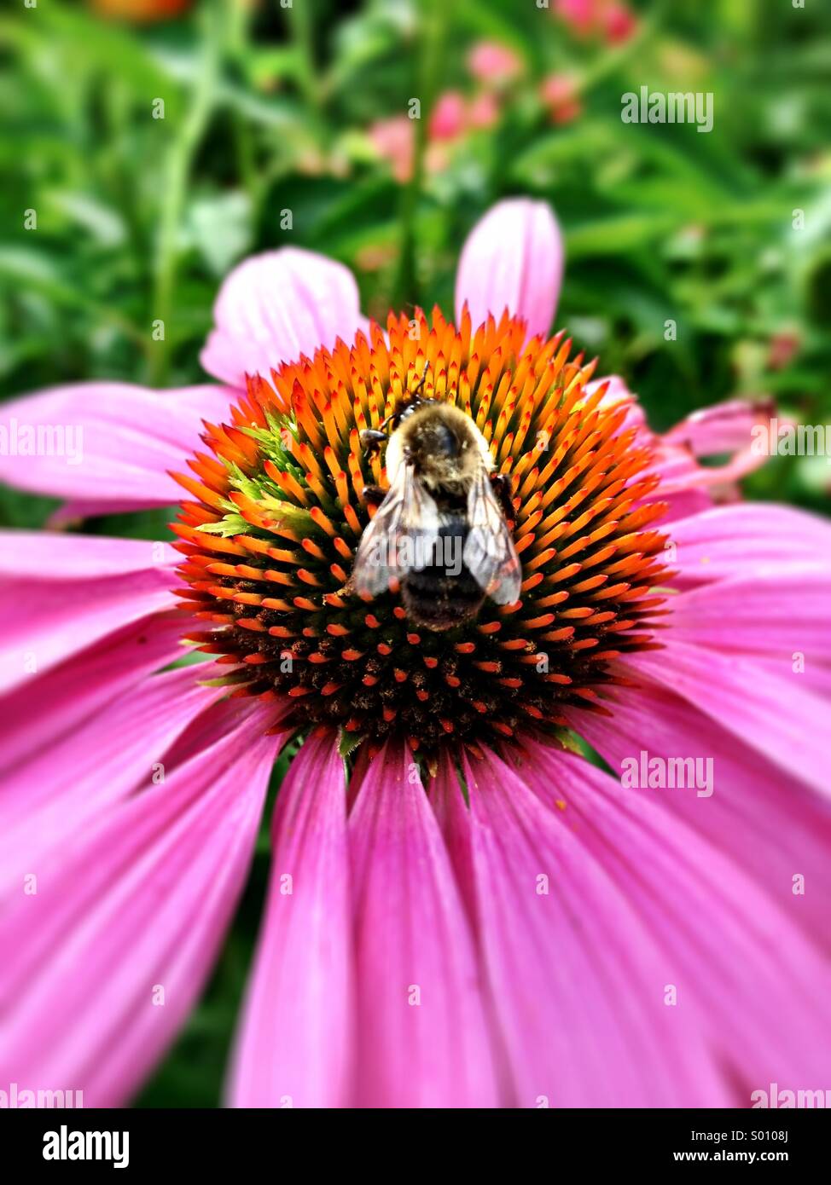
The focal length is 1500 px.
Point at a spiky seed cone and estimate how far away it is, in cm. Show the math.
Location: (322, 516)
Edge pixels: (184, 552), (653, 530)
Size in the image = sqrt((653 - 184)**2 + (552 - 530)**2) = 470 px
True size ~ 3.1 cm
Distance = focal length * true size / size in the image = 1500 * 3.1 / 470 = 9.9 cm
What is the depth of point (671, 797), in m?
0.098
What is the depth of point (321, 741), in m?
0.099
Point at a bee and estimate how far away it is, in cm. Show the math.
Location: (438, 517)
Edge pixels: (426, 370), (450, 628)
Size in the image = sqrt((450 - 426)**2 + (628 - 370)**2) = 259 px
True size ~ 1.6 cm
Distance = focal length * true size / size in the image = 1500 * 1.6 / 259 = 9.3 cm
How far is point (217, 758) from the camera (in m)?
0.099
